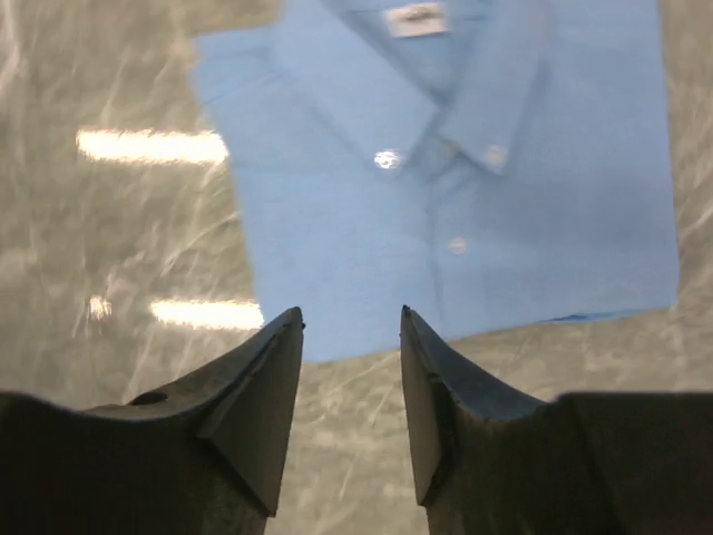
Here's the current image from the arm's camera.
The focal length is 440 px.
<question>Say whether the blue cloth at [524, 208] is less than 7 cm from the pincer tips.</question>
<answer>No</answer>
